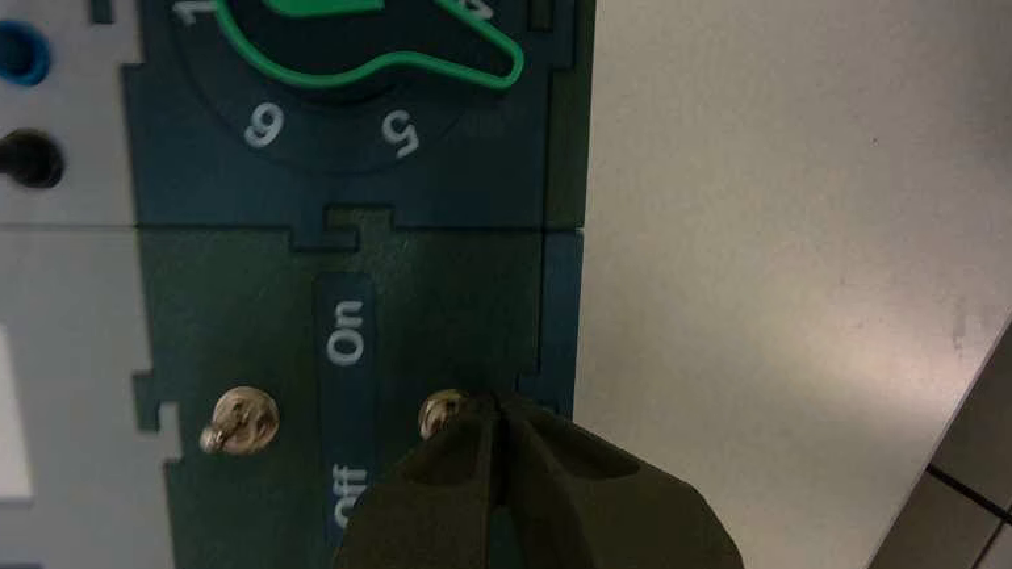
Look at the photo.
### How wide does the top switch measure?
Somewhere near 0.017 metres.

